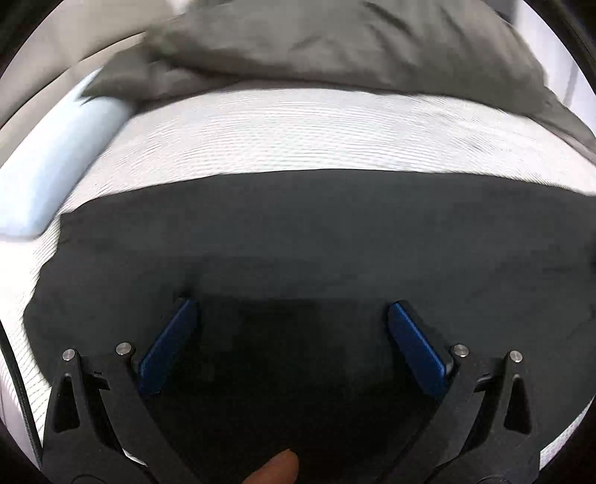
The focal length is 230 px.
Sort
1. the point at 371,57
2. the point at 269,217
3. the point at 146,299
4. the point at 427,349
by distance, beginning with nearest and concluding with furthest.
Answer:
the point at 427,349 < the point at 146,299 < the point at 269,217 < the point at 371,57

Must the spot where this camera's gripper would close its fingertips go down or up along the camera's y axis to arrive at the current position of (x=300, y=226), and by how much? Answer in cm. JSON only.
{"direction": "up", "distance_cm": 4.1}

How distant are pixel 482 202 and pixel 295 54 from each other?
321 millimetres

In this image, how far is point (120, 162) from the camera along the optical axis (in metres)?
0.243

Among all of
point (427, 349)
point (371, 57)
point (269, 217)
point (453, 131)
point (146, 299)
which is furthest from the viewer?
point (371, 57)

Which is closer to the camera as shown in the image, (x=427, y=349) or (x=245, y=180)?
(x=427, y=349)

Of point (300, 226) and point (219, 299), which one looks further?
point (300, 226)

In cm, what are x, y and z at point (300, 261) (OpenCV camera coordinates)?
(0.5, 1.5, 13.3)

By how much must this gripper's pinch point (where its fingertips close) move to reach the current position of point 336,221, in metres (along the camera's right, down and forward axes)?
(0.029, -0.044, 0.018)

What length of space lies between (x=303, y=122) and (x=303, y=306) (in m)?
0.202

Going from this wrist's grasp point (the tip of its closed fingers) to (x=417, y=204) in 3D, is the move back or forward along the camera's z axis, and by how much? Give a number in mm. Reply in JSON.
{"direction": "forward", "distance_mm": 23}

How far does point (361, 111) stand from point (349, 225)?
0.613 ft

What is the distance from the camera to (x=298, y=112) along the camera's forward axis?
0.822 ft

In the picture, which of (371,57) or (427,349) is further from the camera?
(371,57)

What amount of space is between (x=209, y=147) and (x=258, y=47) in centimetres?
20.7

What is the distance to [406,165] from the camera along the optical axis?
0.587 feet

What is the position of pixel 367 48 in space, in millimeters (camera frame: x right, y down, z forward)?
(117, -289, 250)

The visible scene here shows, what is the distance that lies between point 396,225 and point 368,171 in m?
0.059

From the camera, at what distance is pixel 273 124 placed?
237 mm

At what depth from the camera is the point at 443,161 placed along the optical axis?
182 mm

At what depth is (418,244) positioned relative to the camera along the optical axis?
0.448 feet

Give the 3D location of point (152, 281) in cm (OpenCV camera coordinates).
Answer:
(-8.6, 2.8, 12.1)

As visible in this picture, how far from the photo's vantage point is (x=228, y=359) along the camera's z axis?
10.1 cm

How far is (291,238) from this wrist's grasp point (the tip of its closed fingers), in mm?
35

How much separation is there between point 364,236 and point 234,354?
0.104 metres

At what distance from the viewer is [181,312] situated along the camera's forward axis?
9.5cm

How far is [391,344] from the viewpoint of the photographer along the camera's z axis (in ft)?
0.333
